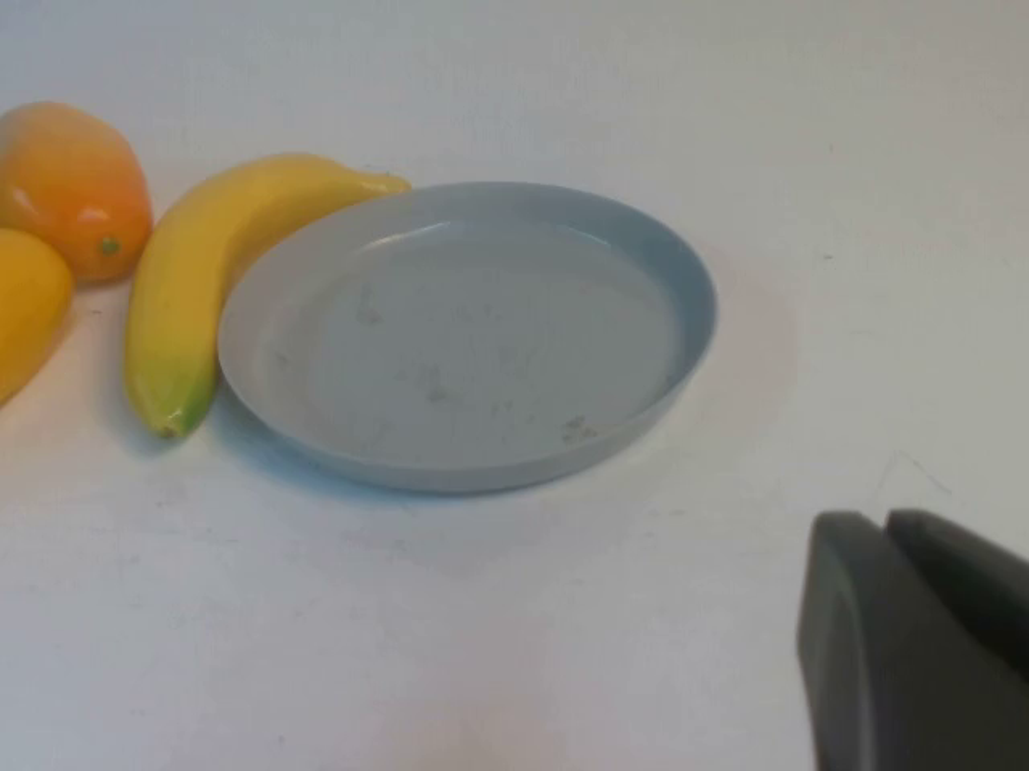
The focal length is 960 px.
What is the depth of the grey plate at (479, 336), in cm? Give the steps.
Physical size: about 17.7 cm
Edge pixels: (221, 337), (709, 337)
Size in the image = 709 - 221 = 488 px
Depth = focal length * physical size / size in the image = 960 * 17.7 / 488 = 34.8 cm
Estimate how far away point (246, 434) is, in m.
0.336
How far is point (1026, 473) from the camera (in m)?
0.310
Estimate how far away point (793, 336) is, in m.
0.370
